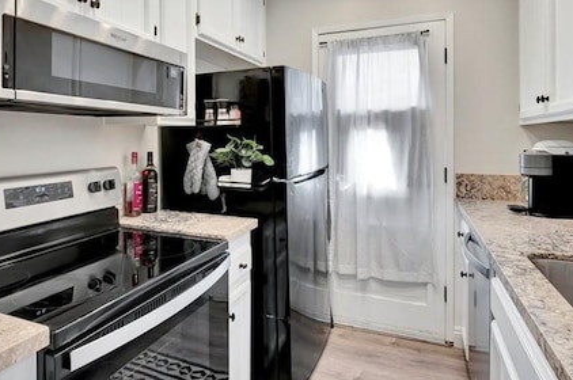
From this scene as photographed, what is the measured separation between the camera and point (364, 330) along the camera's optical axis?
2.89 meters

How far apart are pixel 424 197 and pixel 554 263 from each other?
126 cm

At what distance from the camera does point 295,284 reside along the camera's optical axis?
2138mm

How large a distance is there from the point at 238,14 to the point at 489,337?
2.14m

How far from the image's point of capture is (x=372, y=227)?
2774mm

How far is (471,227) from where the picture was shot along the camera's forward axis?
6.17ft

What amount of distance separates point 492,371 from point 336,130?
1.72 metres

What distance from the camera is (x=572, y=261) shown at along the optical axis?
1.39 metres

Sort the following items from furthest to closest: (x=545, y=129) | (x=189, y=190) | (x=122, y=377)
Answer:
(x=545, y=129), (x=189, y=190), (x=122, y=377)

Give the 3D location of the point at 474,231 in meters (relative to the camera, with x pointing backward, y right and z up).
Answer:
(-1.81, 0.82, -0.17)

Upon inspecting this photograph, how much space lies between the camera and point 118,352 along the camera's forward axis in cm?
105

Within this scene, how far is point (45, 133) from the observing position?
60.5 inches

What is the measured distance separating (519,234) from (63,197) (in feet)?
6.00

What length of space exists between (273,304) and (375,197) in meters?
1.11

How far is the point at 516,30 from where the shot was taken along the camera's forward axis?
96.7 inches

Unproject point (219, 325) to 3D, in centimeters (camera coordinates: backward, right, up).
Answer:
(-157, -26, -51)

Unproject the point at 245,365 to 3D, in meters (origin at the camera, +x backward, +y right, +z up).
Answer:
(-1.94, -0.20, -0.81)

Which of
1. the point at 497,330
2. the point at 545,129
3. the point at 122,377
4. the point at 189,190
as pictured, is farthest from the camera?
the point at 545,129

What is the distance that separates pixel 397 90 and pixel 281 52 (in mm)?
892

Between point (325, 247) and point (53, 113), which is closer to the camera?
point (53, 113)

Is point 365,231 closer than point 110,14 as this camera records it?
No

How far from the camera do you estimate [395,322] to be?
9.28 ft

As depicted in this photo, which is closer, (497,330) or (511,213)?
(497,330)
